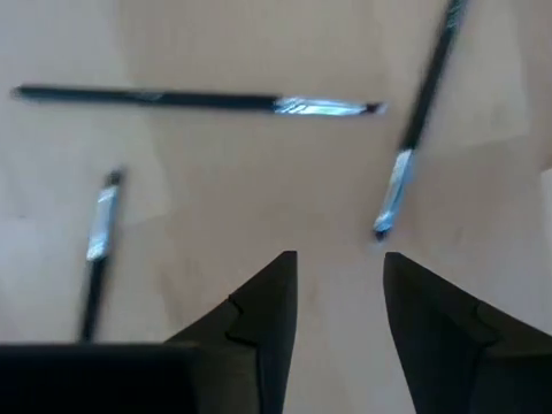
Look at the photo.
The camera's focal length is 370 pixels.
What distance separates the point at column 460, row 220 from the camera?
13.9 centimeters

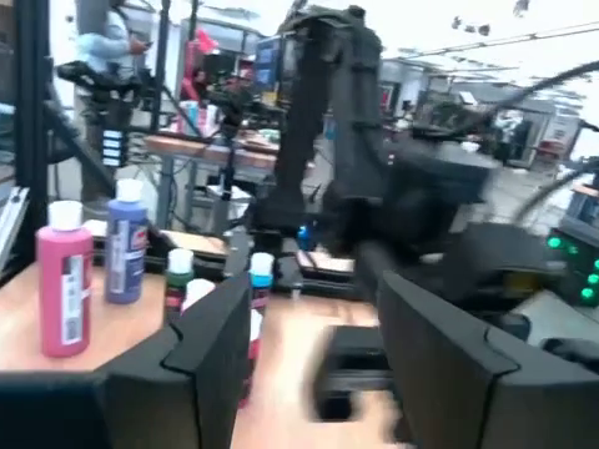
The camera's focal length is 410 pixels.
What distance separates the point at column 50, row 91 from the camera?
53.7 centimeters

